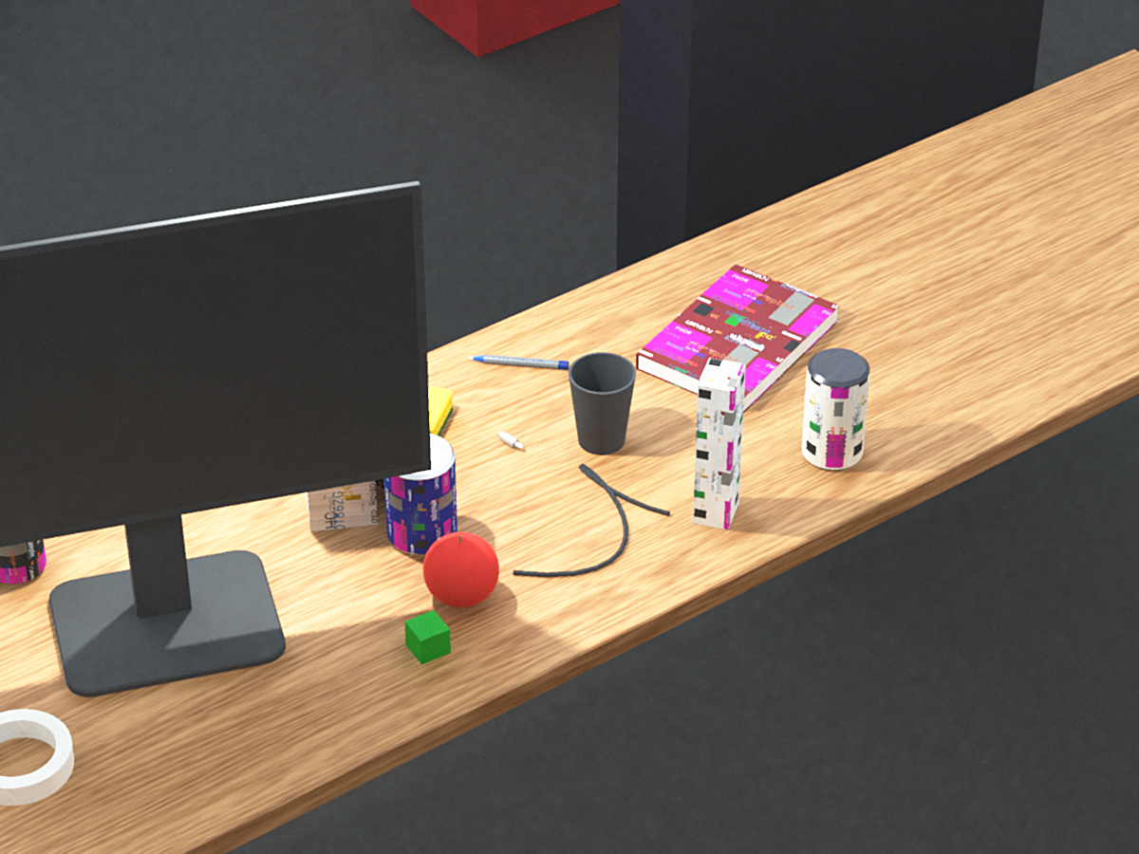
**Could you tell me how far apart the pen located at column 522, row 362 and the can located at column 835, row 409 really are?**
roughly 0.39 m

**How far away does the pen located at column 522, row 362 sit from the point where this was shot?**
About 3.28 m.

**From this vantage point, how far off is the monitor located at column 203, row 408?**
The depth is 2.80 m.

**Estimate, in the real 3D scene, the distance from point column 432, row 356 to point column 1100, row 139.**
I get 0.93 m.

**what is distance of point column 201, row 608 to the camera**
2.96 m.

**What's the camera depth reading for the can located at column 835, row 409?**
The depth is 3.09 m.

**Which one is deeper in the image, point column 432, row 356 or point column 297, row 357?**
That would be point column 432, row 356.

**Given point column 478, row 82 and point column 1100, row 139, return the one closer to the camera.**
Going with point column 1100, row 139.

